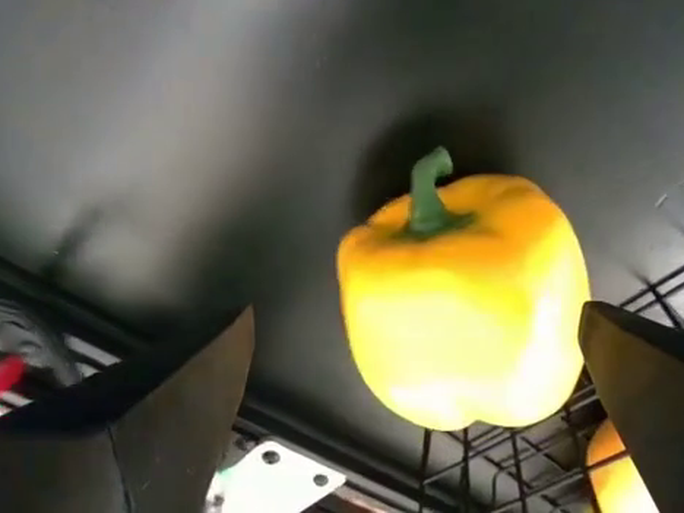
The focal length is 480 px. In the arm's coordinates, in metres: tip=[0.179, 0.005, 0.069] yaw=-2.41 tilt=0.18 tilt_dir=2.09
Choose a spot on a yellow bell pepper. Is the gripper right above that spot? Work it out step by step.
Yellow bell pepper: pixel (462, 272)
Spot straight below the gripper: (426, 268)
Gap right in the image ~ 0.010 m
Gap up in the image ~ 0.001 m
Image right, in the arm's axes = (cos(yaw), sin(yaw)) = (cos(-2.41), sin(-2.41)) = (-0.744, -0.668)
Image up, in the arm's axes = (-sin(yaw), cos(yaw)) = (0.668, -0.744)
Move = gap right * image right + gap up * image up = 0.010 * (-0.744, -0.668) + 0.001 * (0.668, -0.744) = (-0.007, -0.007) m
Target = tip + move = (0.179, 0.005) + (-0.007, -0.007) = (0.172, -0.002) m
Length of the move = sqrt((-0.007)**2 + (-0.007)**2) = 0.010 m
Lined up (within 0.02 m)? 0.010 < 0.02, so yes
